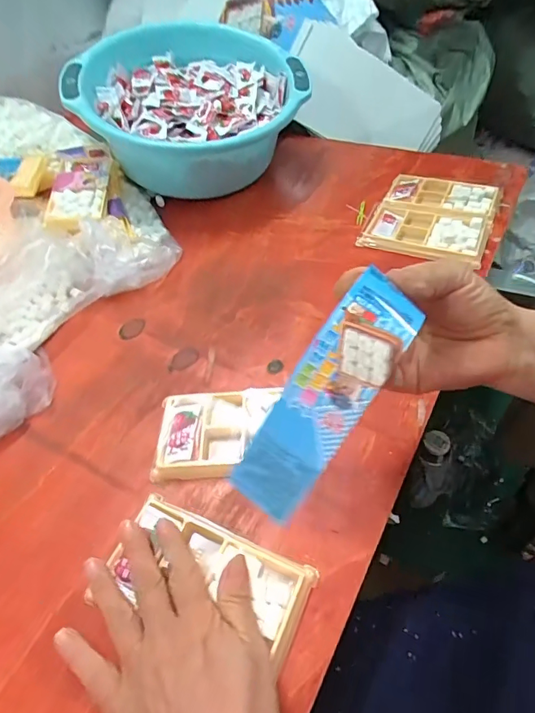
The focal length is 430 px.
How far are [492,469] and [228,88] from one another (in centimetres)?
94.5

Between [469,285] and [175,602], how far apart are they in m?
0.257

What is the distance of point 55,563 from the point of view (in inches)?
12.34

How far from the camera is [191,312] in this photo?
1.544 feet

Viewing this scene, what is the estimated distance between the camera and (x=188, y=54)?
64.2 cm

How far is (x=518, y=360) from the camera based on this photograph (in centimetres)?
27.2

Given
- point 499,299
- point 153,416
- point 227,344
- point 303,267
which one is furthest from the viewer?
point 303,267

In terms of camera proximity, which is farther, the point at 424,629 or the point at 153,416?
the point at 153,416

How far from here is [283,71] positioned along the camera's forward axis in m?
0.595

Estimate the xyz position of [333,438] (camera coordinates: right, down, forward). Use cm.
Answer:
(3.1, 3.8, 20.3)

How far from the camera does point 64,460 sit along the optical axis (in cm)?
36.5

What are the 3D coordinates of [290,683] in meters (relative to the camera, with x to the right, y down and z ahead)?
(0.013, 0.192, 0.255)

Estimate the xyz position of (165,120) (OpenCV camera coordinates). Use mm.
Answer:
(-135, -310, 572)

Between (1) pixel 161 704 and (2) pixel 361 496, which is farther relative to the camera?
(2) pixel 361 496

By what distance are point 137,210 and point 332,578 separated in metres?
0.497

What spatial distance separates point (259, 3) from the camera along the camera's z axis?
662mm

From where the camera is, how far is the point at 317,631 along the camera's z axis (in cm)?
27.2

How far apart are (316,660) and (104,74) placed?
2.305 feet

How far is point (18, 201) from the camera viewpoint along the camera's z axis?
1.719 feet

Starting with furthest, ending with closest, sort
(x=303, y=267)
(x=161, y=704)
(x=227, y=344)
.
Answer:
(x=303, y=267)
(x=227, y=344)
(x=161, y=704)

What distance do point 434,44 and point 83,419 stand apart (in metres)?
0.923

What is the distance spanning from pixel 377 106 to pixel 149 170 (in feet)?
1.401

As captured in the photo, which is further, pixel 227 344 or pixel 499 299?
pixel 227 344
